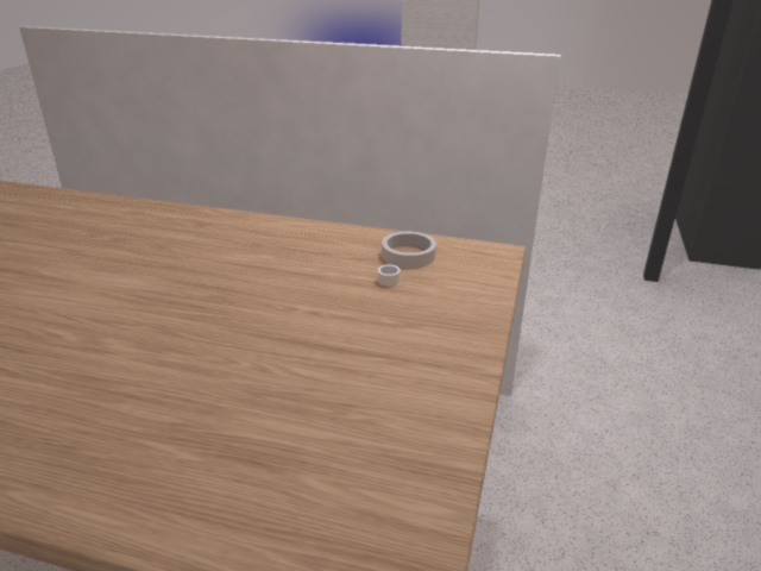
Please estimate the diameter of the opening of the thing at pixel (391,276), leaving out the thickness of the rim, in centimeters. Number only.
2.9

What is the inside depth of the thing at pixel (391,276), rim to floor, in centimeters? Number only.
1.4

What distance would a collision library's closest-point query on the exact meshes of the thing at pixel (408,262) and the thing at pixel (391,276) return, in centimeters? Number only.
3.1

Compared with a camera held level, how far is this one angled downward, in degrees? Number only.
30

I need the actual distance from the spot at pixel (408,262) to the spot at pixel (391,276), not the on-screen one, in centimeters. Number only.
6.7

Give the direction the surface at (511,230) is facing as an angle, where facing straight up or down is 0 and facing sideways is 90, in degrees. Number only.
90

